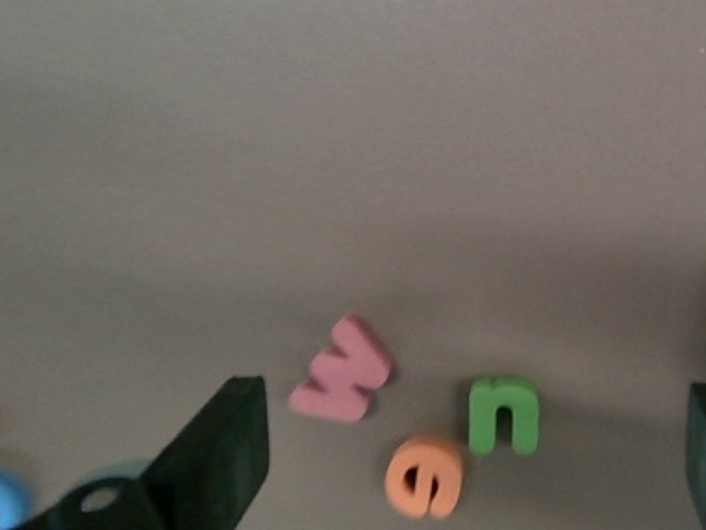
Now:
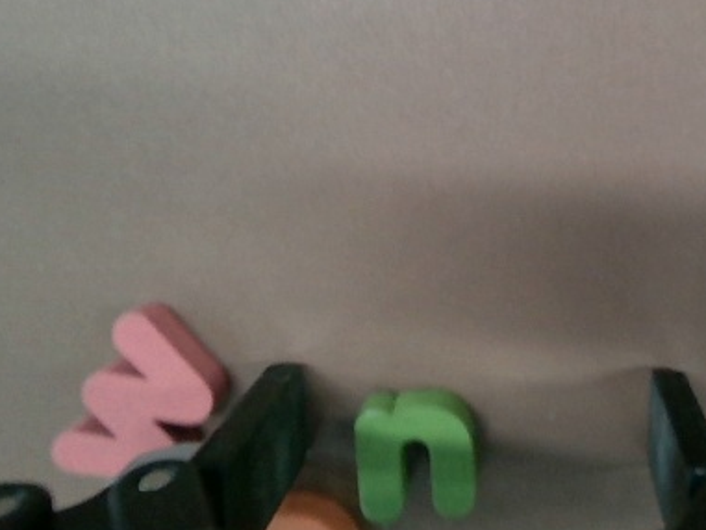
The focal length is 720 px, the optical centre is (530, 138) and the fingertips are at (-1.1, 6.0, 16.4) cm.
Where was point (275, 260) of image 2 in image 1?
[427, 292]
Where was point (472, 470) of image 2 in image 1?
[537, 425]
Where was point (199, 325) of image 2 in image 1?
[379, 328]
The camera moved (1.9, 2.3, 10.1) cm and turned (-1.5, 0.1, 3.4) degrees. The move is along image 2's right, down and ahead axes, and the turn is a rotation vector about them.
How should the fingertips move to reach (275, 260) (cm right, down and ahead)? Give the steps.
Match in image 1: (427, 292)
Lens distortion: small
With the camera's turn undone = (427, 292) rotated by (1.5, -0.1, -3.4) degrees = (435, 278)
Disparity in x = 435 − 275 = 160 px
Pixels from centre = 435 − 530 = -95 px
Depth = (focal length × move right − pixels from centre × move ahead) / disparity = (720 × 1.9 − (-95) × 10.1) / 160 = (1368 − (-959.5)) / 160 = 2327.5 / 160 = 14.5 cm
Right of the camera = (x − centre x) × depth / focal length = (275 − 530) × 14.5 / 720 = -5.1 cm
Down from the camera = (y − centre y) × depth / focal length = (260 − 138) × 14.5 / 720 = 2.5 cm
From the fingertips = (right, down, depth) − fingertips = (-5.1, 2.5, 14.5) − (-1.1, 6.0, 16.4) = (-4.0, -3.5, -1.9) cm
Between the fingers? no
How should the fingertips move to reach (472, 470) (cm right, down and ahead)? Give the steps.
Match in image 1: (537, 425)
Lens distortion: small
With the camera's turn undone = (537, 425) rotated by (1.5, -0.1, -3.4) degrees = (552, 403)
Disparity in x = 552 − 472 = 80 px
Pixels from centre = 552 − 530 = 22 px
Depth = (focal length × move right − pixels from centre × move ahead) / disparity = (720 × 1.9 − 22 × 10.1) / 80 = (1368 − 222.2) / 80 = 1145.8 / 80 = 14.3 cm
Right of the camera = (x − centre x) × depth / focal length = (472 − 530) × 14.3 / 720 = -1.2 cm
Down from the camera = (y − centre y) × depth / focal length = (470 − 138) × 14.3 / 720 = 6.6 cm
From the fingertips = (right, down, depth) − fingertips = (-1.2, 6.6, 14.3) − (-1.1, 6.0, 16.4) = (-0.1, 0.6, -2.1) cm
Between the fingers? yes
